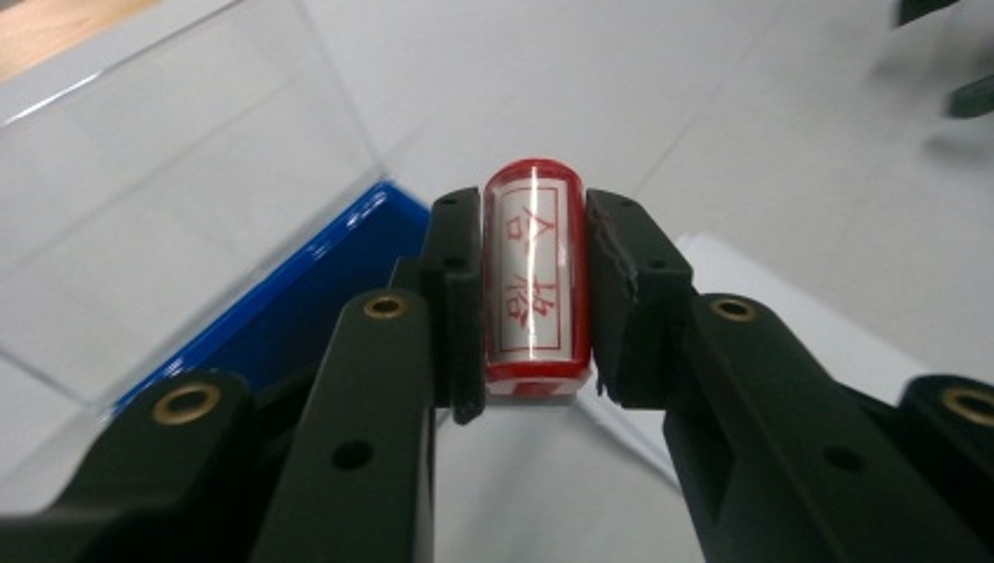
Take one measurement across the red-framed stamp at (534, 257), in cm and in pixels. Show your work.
Physical size: about 4.9 cm
Opposite edges: (532, 160), (539, 397)
Size in pixels = sqrt((539 - 532)^2 + (397 - 160)^2) = 237 px
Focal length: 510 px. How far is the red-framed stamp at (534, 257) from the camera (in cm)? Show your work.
Distance = focal length * physical size / size in pixels = 510 * 4.9 / 237 = 10.5 cm
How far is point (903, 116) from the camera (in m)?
0.285
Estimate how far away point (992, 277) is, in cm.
23.3
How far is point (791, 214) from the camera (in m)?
0.245
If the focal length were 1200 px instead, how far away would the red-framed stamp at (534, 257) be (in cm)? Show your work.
Distance = focal length * physical size / size in pixels = 1200 * 4.9 / 237 = 24.8 cm
